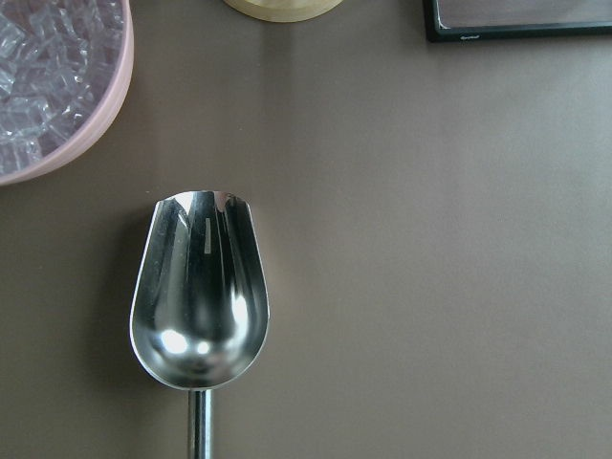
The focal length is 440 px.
Input: Say how far the spot at (530, 231) is from the steel scoop at (200, 297). A rough figure will do.
Output: 283 millimeters
Input: Going by depth from the camera, is the spot at (547, 202) the nearer one relative to the steel scoop at (200, 297)?
Output: no
Input: From the camera, how far is the spot at (572, 289)? A rough figure will do.
Output: 386 millimeters
Input: How far is the spot at (560, 320) from me, looking through this camera? A rough figure will do.
Output: 384 millimeters
Input: How far away from the viewer does the spot at (131, 139) sit? A rough figure will do.
Output: 357 millimeters
Input: The spot at (161, 185) — depth? A rough figure will do.
Output: 357 millimeters
Input: Depth of the spot at (185, 397) from the viewer? A rough figure will do.
Output: 353 millimeters
